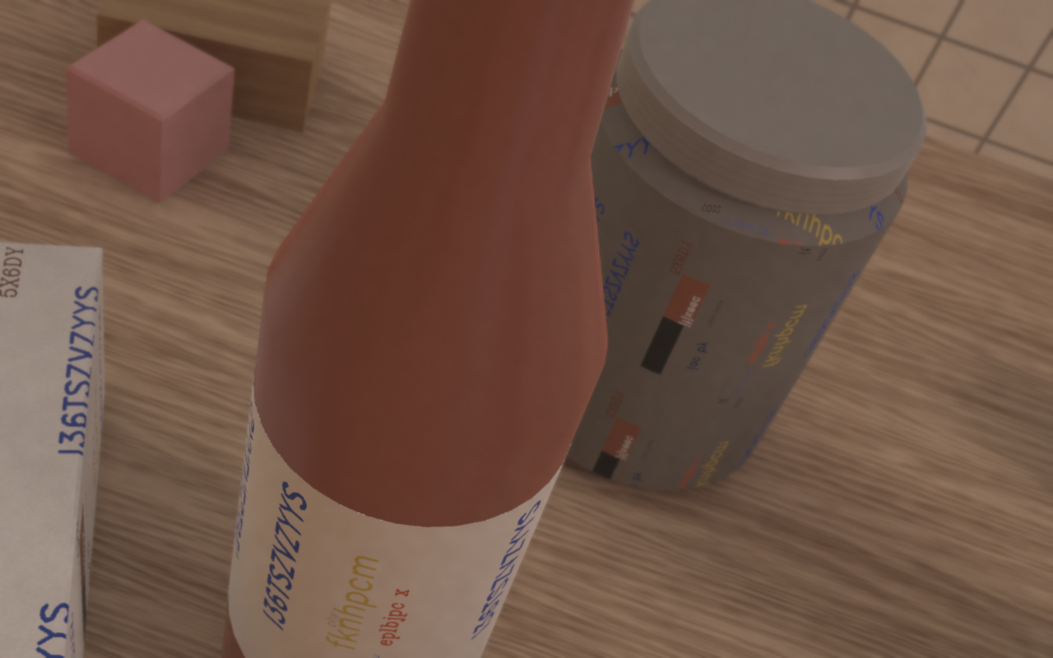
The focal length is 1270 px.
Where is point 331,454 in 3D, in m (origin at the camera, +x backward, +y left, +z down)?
(-0.207, 0.032, 0.020)

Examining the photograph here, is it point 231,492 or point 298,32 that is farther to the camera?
point 298,32

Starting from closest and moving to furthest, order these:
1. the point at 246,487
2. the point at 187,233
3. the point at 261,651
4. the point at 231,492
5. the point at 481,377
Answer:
the point at 481,377 → the point at 246,487 → the point at 261,651 → the point at 231,492 → the point at 187,233

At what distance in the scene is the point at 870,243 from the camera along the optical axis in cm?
31.5

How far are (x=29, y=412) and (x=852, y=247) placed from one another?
7.68 inches

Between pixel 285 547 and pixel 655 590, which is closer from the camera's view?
pixel 285 547

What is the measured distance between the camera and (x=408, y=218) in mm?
183

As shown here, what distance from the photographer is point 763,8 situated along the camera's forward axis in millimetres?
331

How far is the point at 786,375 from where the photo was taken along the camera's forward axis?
0.348 metres

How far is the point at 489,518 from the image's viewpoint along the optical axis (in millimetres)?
219

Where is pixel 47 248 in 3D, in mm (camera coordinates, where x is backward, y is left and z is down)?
(-309, 117, -20)

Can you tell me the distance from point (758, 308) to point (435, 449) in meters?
0.140

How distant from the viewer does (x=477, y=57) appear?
164 millimetres

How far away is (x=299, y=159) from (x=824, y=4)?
1.238 ft

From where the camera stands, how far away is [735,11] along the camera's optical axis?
0.327 meters

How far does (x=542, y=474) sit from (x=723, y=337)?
117 millimetres

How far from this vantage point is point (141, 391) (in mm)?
361

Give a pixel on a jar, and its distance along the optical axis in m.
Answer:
[732,222], 0.299 m
